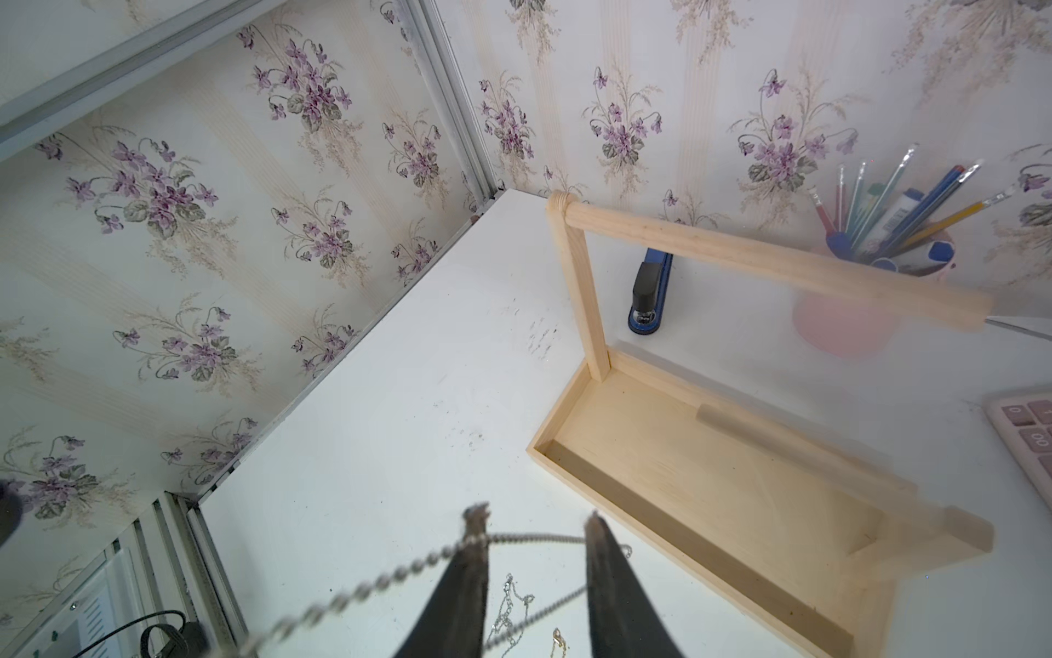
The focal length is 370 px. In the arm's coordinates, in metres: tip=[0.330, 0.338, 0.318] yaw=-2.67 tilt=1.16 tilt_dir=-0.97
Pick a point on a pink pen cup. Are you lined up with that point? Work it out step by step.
Pink pen cup: at (845, 327)
Spot straight below the gripper: (623, 614)
Error right in the picture ≈ 0.256 m
Error up in the picture ≈ 0.218 m
Picture right, in the arm's axes = (cos(yaw), sin(yaw)) = (cos(-2.67), sin(-2.67)) = (-0.891, -0.454)
Picture up, in the arm's axes = (-sin(yaw), cos(yaw)) = (0.454, -0.891)
Move = error right * picture right + error up * picture up = 0.256 * (-0.891, -0.454) + 0.218 * (0.454, -0.891) = (-0.129, -0.310) m
New position = tip + move = (0.330, 0.338) + (-0.129, -0.310) = (0.201, 0.028) m
Length of the move = sqrt((-0.129)^2 + (-0.310)^2) = 0.336 m
Lined up (within 0.02 m)? 0.336 >= 0.02, so no
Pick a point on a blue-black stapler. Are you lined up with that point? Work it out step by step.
Blue-black stapler: at (652, 277)
Spot straight below the gripper: (623, 614)
Error right in the picture ≈ 0.084 m
Error up in the picture ≈ 0.315 m
Picture right, in the arm's axes = (cos(yaw), sin(yaw)) = (cos(-2.67), sin(-2.67)) = (-0.891, -0.454)
Picture up, in the arm's axes = (-sin(yaw), cos(yaw)) = (0.454, -0.891)
Move = error right * picture right + error up * picture up = 0.084 * (-0.891, -0.454) + 0.315 * (0.454, -0.891) = (0.068, -0.319) m
New position = tip + move = (0.330, 0.338) + (0.068, -0.319) = (0.398, 0.019) m
Length of the move = sqrt(0.068^2 + (-0.319)^2) = 0.326 m
Lined up (within 0.02 m)? 0.326 >= 0.02, so no
